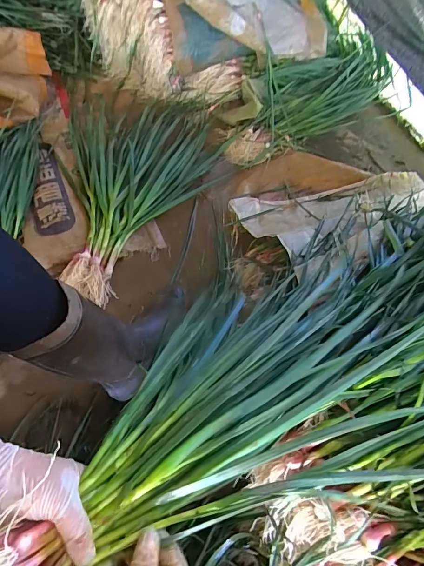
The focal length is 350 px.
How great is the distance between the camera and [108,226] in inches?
29.95

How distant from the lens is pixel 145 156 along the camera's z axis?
0.887 m

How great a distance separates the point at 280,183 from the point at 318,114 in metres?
0.252

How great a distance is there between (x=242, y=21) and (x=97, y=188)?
545 mm

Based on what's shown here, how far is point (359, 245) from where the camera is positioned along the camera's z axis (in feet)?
1.997

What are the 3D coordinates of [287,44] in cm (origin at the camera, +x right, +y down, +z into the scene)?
(20.3, -64.4, 94.6)

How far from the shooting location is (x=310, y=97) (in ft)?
3.203

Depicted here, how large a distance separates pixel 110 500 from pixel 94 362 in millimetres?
235

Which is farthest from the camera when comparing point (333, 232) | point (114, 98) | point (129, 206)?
point (114, 98)

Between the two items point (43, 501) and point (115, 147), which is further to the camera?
point (115, 147)

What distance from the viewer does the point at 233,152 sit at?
943mm

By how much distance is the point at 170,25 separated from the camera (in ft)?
2.821

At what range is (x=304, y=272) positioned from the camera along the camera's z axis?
0.612 m

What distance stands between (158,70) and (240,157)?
33.2 cm

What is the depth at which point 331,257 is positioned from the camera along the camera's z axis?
0.620m

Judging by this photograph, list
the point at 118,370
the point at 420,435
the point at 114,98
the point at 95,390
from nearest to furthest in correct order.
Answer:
1. the point at 420,435
2. the point at 118,370
3. the point at 95,390
4. the point at 114,98

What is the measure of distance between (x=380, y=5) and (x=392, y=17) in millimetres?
38

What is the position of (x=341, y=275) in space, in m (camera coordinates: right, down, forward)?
(0.197, -0.011, 0.532)

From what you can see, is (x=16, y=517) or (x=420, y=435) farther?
(x=420, y=435)

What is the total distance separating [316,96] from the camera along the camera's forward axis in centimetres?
97.9

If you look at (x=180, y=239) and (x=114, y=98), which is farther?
(x=114, y=98)

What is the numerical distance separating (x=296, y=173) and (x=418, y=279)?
50.2 cm

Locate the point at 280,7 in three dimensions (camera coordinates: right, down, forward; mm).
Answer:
(177, -714, 909)
